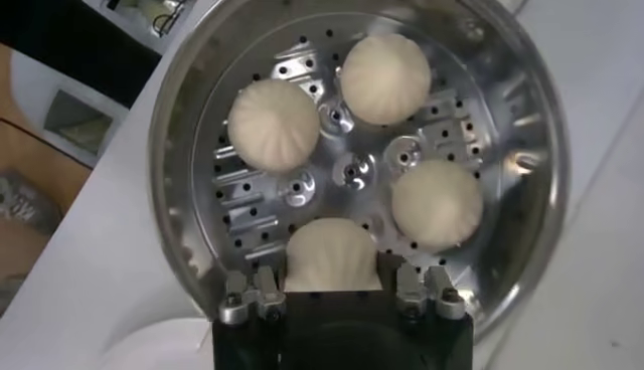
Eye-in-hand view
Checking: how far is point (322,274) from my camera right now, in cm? 23.1 cm
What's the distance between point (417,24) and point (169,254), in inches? 10.6 in
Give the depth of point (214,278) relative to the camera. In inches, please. 10.4 in
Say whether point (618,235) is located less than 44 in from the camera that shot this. yep
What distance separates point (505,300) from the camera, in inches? 9.3 in
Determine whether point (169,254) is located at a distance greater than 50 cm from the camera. nope
